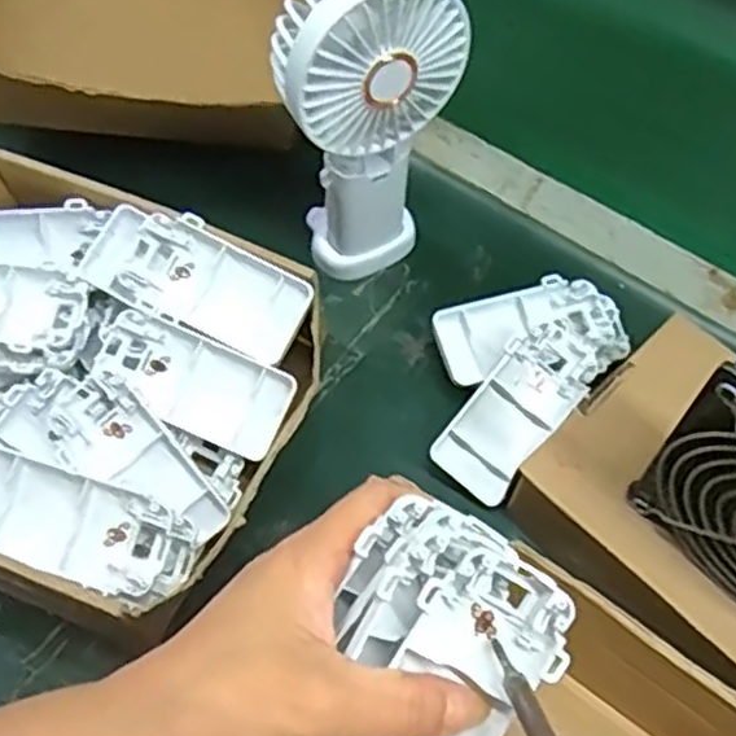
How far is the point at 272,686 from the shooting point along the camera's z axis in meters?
0.259

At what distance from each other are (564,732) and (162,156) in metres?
0.417

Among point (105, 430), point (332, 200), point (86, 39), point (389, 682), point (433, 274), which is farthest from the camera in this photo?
point (86, 39)

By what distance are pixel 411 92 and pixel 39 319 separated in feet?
0.725

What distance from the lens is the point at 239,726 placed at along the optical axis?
25.5cm

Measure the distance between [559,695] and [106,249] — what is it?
318 millimetres

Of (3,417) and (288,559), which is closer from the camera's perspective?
(288,559)

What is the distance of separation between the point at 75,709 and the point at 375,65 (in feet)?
0.916

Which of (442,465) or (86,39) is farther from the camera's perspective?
(86,39)

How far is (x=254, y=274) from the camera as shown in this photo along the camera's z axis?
0.419 metres

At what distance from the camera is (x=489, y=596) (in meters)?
0.287

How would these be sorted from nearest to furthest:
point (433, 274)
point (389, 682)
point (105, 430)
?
point (389, 682) < point (105, 430) < point (433, 274)

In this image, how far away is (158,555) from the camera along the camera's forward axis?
36.9 centimetres

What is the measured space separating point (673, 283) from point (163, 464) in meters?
0.315

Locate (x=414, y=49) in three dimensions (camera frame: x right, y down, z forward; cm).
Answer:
(2.0, -14.1, 37.1)

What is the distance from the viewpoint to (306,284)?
413 mm

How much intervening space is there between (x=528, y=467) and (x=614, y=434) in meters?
0.047

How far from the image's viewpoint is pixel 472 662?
0.282 m

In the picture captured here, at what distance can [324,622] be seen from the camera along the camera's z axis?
282 millimetres

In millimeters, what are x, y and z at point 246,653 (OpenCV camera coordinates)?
(-39, 92, 269)

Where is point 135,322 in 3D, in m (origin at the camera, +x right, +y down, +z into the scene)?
(-0.114, -0.023, 0.412)

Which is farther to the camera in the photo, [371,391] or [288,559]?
[371,391]

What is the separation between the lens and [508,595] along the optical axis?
0.290 m
